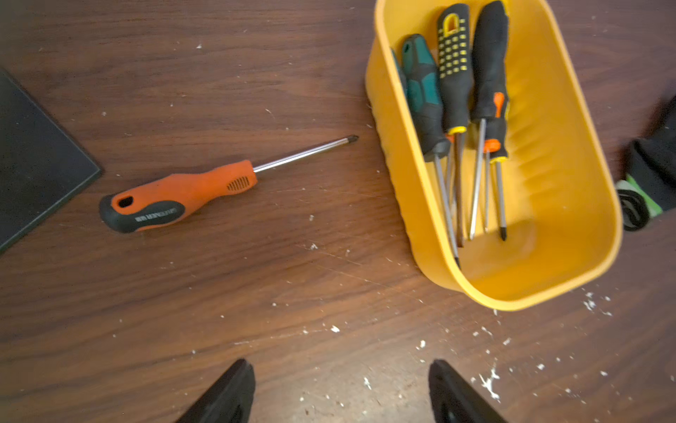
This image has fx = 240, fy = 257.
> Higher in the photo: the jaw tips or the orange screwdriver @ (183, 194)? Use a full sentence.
The orange screwdriver @ (183, 194) is higher in the photo.
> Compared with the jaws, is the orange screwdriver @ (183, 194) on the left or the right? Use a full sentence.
With respect to the fingers, the orange screwdriver @ (183, 194) is located on the left.
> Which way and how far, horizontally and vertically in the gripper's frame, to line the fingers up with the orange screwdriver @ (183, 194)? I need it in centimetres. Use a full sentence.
The in-plane displacement from the gripper axis to the orange screwdriver @ (183, 194) amounts to 10.8cm to the left and 3.4cm up.
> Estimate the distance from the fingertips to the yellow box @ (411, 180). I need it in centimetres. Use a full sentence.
The distance from the fingertips to the yellow box @ (411, 180) is 12.6cm.
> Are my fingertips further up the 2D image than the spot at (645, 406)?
Yes.
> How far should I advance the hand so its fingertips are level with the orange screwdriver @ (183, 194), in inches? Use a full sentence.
Only counting the approach direction, the orange screwdriver @ (183, 194) is forward of the fingertip plane by 3.7in.
